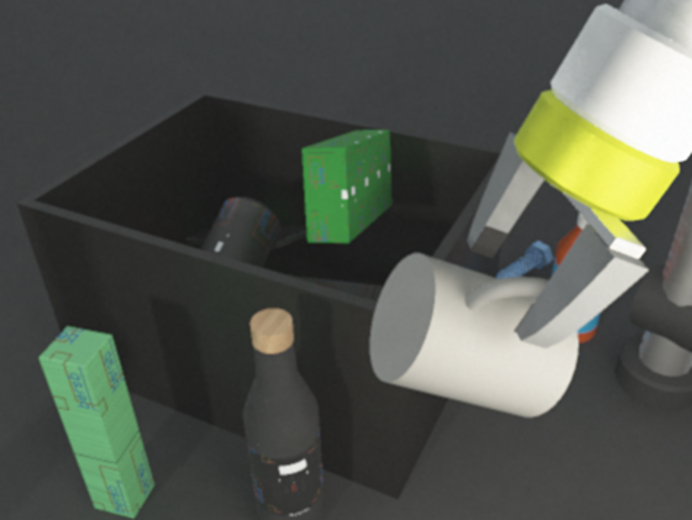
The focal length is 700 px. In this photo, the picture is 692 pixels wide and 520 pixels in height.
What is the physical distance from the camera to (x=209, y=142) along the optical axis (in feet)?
2.989

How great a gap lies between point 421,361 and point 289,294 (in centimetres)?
23.1

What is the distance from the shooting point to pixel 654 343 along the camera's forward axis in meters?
0.719

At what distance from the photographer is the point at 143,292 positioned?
65.9 cm

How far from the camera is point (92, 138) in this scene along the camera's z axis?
4.210ft

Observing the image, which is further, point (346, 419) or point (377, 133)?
point (377, 133)

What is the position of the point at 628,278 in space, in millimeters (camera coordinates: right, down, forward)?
(123, 8, 304)

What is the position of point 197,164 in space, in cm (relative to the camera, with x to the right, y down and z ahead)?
(-19.0, -12.2, 90.0)

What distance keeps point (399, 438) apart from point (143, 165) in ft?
1.417

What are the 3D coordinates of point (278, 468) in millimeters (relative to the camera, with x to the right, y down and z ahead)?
(-54, 165, 561)

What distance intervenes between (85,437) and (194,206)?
0.395m

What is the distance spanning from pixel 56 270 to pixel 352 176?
0.315 metres

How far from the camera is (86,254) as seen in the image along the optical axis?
26.27 inches

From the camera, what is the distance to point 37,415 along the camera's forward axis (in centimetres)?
74.8

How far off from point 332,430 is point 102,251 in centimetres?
26.8

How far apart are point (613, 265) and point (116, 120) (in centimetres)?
121.2

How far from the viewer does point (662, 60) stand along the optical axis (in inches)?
11.31

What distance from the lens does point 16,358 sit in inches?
32.22

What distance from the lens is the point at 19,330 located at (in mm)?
858
